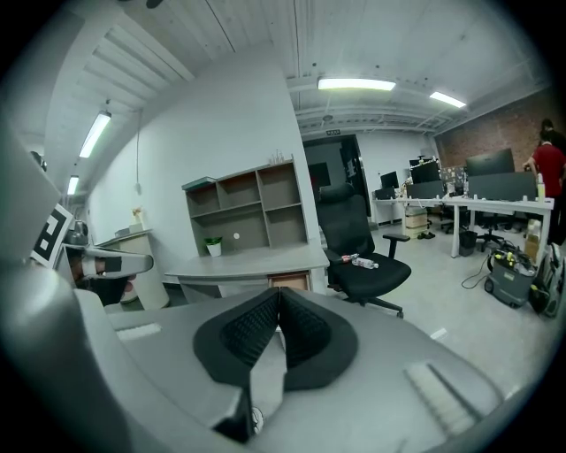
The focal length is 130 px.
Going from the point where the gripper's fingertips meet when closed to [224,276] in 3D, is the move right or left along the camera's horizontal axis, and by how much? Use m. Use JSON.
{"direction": "left", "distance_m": 0.281}

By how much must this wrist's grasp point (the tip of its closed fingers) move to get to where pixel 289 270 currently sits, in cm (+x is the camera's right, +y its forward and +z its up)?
(4.1, 46.2, -15.1)

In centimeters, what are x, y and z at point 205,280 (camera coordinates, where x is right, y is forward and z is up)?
(-43.3, 67.2, -32.6)

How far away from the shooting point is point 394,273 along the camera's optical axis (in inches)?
27.40

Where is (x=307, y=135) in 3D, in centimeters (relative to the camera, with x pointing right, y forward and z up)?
(63.9, 299.3, 220.4)

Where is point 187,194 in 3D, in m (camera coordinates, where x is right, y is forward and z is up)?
(-0.765, 0.953, 0.240)

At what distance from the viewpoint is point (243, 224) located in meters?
1.038

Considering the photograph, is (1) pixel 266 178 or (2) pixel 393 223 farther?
(2) pixel 393 223

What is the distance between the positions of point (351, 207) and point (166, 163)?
6.241 feet

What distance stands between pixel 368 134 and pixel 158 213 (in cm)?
467.5

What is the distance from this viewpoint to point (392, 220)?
3127 millimetres

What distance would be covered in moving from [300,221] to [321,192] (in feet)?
1.400

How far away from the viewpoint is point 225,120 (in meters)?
0.929

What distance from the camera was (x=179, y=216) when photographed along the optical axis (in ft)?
3.641

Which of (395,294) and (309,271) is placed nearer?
(309,271)

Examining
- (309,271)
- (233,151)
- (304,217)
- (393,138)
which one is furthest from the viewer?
(393,138)

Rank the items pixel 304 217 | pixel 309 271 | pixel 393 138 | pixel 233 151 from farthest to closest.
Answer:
pixel 393 138
pixel 233 151
pixel 304 217
pixel 309 271

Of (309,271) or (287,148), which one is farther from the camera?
(287,148)

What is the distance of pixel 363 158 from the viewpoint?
3012 millimetres

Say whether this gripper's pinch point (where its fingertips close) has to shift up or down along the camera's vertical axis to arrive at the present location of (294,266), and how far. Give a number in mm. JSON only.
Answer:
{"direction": "down", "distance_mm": 141}

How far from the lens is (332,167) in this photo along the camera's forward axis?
142.96 inches

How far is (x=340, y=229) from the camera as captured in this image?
1.150 metres

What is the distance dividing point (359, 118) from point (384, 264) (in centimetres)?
344.8

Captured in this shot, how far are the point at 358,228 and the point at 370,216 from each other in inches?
107.87

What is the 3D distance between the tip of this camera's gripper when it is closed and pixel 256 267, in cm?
58.6

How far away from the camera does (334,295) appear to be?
4.028ft

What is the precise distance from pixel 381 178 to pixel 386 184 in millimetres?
214
